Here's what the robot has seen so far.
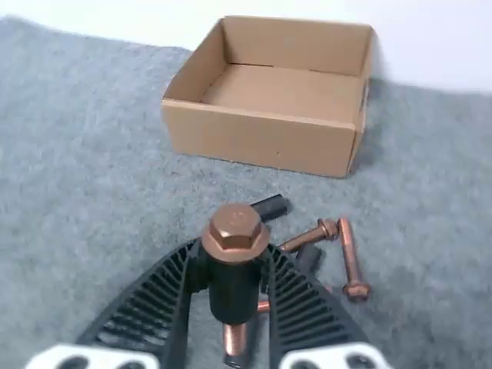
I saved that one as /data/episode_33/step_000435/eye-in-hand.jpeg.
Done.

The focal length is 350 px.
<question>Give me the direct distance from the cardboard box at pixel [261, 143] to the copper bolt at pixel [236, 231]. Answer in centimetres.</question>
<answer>22.6 centimetres</answer>
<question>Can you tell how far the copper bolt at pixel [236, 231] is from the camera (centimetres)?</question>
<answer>11.3 centimetres</answer>
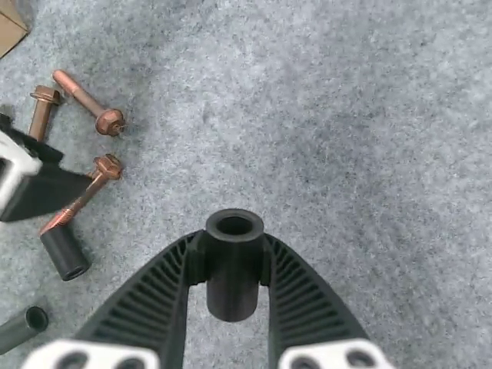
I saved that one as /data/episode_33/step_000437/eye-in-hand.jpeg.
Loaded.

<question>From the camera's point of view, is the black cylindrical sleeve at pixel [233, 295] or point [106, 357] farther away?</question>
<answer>The black cylindrical sleeve at pixel [233, 295]</answer>
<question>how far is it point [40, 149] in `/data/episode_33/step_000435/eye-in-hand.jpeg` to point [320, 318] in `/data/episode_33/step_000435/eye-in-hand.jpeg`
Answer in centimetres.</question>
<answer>41.0 centimetres</answer>
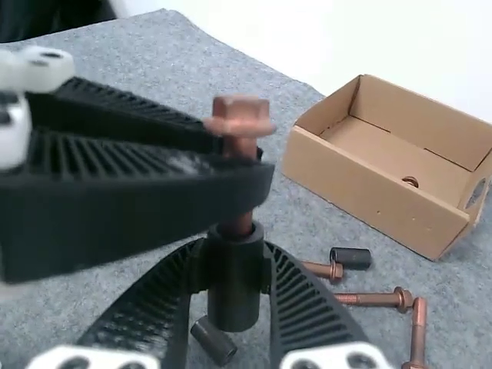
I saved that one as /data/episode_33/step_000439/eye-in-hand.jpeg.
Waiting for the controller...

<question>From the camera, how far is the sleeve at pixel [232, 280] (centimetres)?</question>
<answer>11.6 centimetres</answer>
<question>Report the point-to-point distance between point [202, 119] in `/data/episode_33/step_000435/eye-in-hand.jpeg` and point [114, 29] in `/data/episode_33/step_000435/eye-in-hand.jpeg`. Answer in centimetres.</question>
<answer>33.5 centimetres</answer>
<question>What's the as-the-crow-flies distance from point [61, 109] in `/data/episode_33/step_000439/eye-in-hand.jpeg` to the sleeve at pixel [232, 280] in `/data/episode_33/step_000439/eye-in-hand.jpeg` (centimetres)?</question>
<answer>7.2 centimetres</answer>
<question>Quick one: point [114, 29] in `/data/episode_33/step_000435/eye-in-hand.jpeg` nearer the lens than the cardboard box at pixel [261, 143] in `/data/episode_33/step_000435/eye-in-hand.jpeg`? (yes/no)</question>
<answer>No</answer>
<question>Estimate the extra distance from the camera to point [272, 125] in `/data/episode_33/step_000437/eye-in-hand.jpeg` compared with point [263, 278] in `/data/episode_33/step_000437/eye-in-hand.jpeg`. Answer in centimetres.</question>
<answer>10.8 centimetres</answer>
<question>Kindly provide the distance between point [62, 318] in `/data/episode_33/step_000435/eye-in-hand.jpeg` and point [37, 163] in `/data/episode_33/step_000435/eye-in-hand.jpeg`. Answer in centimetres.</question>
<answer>19.0 centimetres</answer>
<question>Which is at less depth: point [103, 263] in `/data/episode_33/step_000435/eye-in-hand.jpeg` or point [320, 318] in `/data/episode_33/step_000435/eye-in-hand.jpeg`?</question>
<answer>Point [320, 318] in `/data/episode_33/step_000435/eye-in-hand.jpeg`</answer>
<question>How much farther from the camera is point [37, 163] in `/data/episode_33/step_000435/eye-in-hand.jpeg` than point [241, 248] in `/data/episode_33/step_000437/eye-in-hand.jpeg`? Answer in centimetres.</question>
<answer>27.2 centimetres</answer>
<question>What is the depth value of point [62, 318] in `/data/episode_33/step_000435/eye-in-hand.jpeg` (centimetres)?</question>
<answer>27.6 centimetres</answer>
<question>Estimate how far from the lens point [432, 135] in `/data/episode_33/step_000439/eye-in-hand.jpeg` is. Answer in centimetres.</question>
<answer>45.8 centimetres</answer>
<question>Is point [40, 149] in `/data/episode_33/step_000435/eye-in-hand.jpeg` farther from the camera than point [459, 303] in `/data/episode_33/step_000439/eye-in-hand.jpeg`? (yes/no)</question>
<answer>Yes</answer>
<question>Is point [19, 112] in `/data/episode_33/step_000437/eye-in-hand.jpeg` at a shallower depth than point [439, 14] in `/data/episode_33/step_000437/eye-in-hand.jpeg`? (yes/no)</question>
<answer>No</answer>
